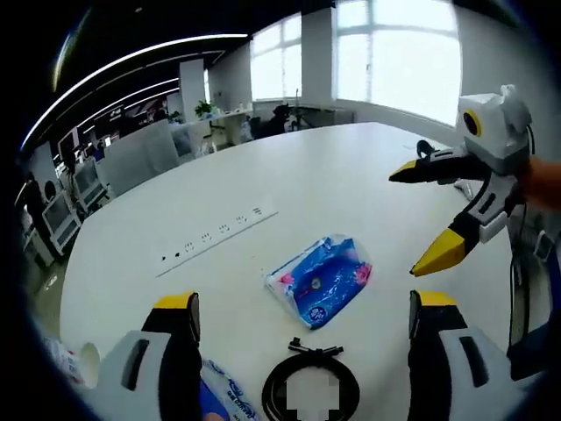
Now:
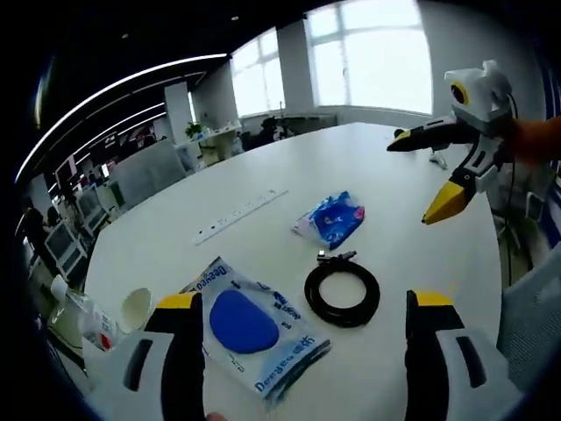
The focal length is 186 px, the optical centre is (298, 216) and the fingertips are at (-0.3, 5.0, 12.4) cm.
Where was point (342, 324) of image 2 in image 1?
out of view
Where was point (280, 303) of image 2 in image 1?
[233, 394]
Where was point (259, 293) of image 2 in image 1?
[212, 373]
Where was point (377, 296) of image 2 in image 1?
[355, 404]
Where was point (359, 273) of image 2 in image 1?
[340, 373]
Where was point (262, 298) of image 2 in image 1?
[215, 380]
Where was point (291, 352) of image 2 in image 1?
out of view
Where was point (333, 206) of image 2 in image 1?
[328, 262]
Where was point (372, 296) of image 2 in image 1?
[348, 404]
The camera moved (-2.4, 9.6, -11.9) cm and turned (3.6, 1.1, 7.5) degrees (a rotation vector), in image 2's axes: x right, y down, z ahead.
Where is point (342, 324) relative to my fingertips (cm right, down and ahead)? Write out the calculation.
In image 1: out of view, so can't triangulate
Estimated depth ≈ 19.9 cm
Right of the camera ≈ 5.5 cm
Down from the camera ≈ 13.4 cm
From the fingertips = (right, down, depth) - fingertips = (5.5, 13.4, 19.9) - (-0.3, 5.0, 12.4) = (5.8, 8.4, 7.5) cm
Would the fingertips close on that exact spot? no
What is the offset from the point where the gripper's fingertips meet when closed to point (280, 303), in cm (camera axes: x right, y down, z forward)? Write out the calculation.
In image 1: (233, 394)
Lens distortion: too large to triangulate
Estimated depth ≈ 23.1 cm
Right of the camera ≈ -2.4 cm
Down from the camera ≈ 11.8 cm
From the fingertips = (right, down, depth) - fingertips = (-2.4, 11.8, 23.1) - (-0.3, 5.0, 12.4) = (-2.1, 6.8, 10.7) cm
Would the fingertips close on that exact spot? no
